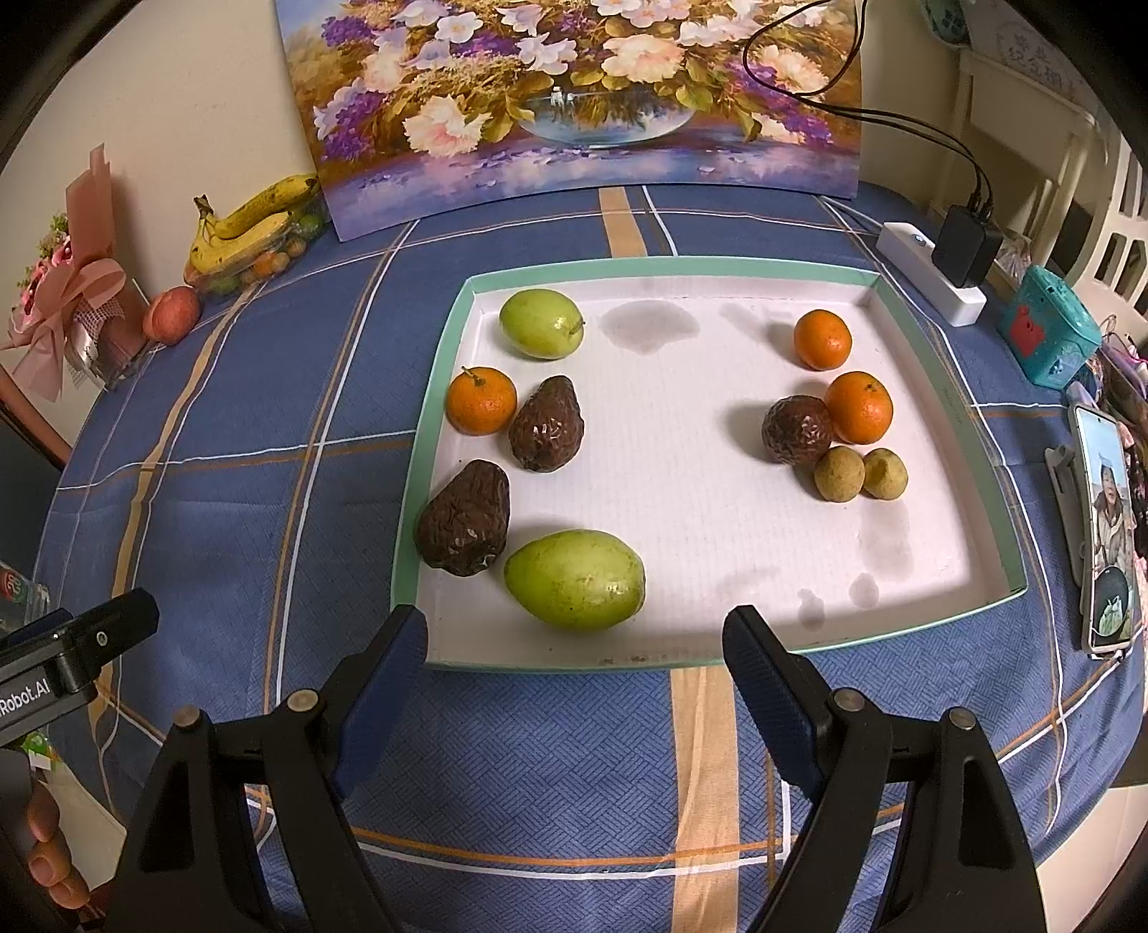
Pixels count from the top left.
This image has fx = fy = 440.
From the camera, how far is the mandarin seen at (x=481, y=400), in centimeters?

20.6 cm.

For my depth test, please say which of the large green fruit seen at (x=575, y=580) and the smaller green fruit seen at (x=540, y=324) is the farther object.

The smaller green fruit.

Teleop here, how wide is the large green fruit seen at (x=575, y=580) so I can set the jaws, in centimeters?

3.7 cm.

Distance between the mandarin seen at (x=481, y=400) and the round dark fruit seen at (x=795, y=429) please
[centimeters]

14.5 cm.

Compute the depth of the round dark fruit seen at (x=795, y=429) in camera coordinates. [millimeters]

172 mm.

